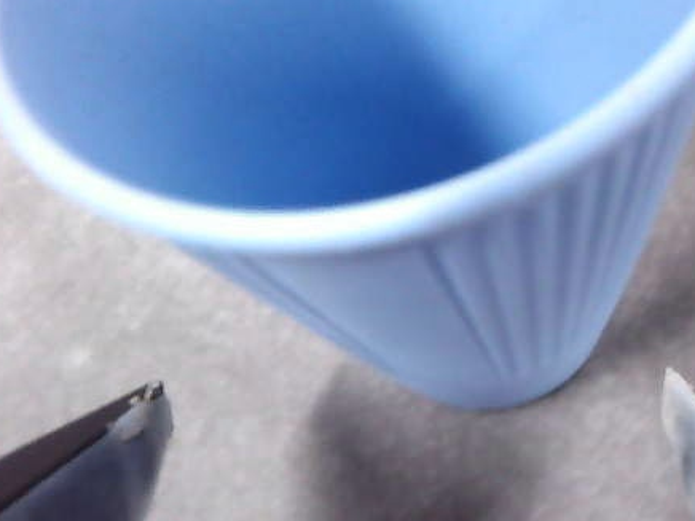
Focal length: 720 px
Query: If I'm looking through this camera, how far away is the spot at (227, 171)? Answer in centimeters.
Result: 11.7cm
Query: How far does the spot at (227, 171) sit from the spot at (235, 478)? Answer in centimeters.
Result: 7.7cm
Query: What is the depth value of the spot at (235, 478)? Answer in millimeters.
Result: 161mm
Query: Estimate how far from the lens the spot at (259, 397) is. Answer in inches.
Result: 6.6in
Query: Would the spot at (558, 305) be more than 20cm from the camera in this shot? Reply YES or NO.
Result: NO
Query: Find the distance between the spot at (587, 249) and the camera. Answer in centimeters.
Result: 7.5cm
